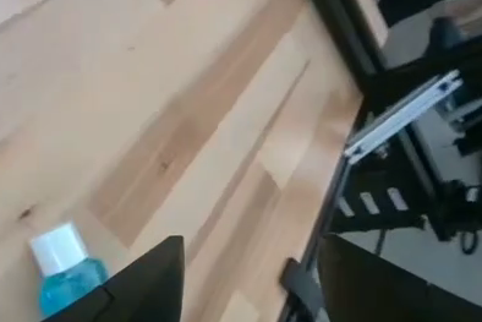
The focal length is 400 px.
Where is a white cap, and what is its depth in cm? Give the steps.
Position in the image: (59, 246)
Endpoints: (37, 260), (81, 239)
Size in pixels = √((81 − 37)² + (260 − 239)²) = 49 px
Physical size ≈ 2.3 cm
Depth = focal length × physical size / size in pixels = 400 × 2.3 / 49 = 18.8 cm
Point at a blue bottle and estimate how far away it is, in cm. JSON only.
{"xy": [75, 273], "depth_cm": 19.2}
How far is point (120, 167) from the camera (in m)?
0.241
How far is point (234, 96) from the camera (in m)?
0.328
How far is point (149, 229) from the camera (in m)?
0.248
